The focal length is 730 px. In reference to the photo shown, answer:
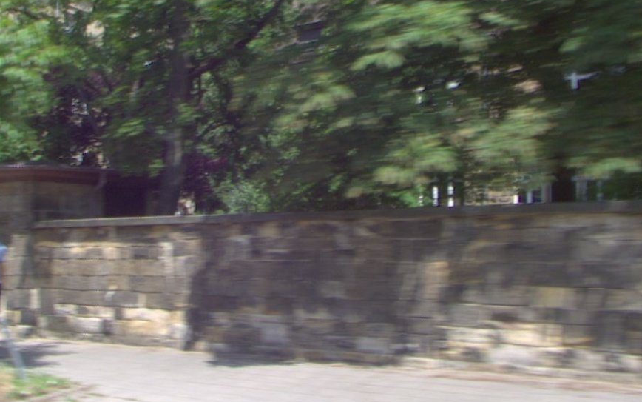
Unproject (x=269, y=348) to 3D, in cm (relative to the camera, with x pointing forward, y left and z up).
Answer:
(896, 66, -177)

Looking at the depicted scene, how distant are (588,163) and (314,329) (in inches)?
137

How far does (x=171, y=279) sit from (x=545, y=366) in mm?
4766

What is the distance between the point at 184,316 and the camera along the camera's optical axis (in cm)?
945

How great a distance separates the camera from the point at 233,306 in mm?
9193

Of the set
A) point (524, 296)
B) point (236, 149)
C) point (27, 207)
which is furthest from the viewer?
point (236, 149)

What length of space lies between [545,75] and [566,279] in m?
2.21

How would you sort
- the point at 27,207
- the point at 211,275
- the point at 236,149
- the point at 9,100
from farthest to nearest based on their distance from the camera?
the point at 236,149 > the point at 27,207 > the point at 211,275 > the point at 9,100

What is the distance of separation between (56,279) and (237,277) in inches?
126

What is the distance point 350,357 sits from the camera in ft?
27.9

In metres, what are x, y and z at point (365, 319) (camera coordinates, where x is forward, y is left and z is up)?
(8.46, -0.48, -1.33)

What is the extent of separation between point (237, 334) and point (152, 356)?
1.13m

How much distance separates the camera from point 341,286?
861 centimetres

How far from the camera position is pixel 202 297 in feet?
30.9

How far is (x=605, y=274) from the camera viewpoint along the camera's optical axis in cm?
747

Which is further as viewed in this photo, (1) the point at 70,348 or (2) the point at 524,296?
(1) the point at 70,348

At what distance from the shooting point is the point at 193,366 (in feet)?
27.7

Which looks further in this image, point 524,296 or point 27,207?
point 27,207

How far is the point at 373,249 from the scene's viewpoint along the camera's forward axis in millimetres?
8431

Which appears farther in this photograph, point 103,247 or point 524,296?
point 103,247

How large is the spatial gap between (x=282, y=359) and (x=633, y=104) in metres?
4.61

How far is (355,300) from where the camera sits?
8507 mm

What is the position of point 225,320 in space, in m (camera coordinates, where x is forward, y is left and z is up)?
(9.27, 1.26, -1.49)
